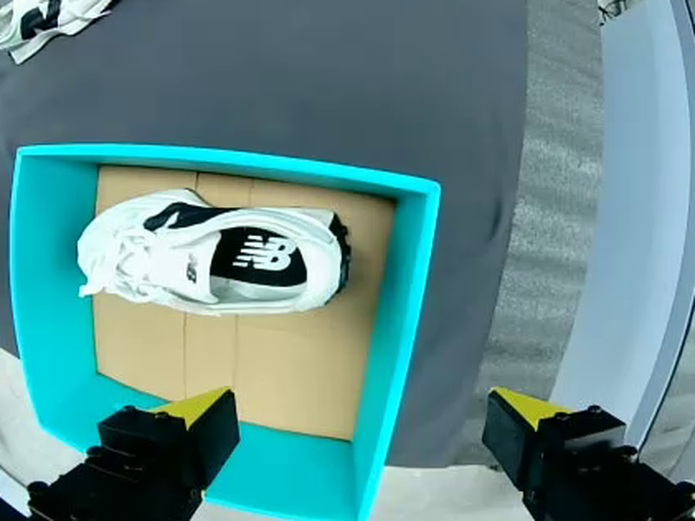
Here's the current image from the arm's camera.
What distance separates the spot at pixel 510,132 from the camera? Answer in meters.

0.334 meters

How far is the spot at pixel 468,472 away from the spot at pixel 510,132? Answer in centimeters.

151.1 centimeters

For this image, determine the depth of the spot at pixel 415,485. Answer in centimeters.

130.6 centimeters

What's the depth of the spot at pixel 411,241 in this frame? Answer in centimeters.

24.3 centimeters

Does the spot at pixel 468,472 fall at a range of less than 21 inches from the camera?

No

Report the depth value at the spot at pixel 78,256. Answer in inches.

12.7 inches

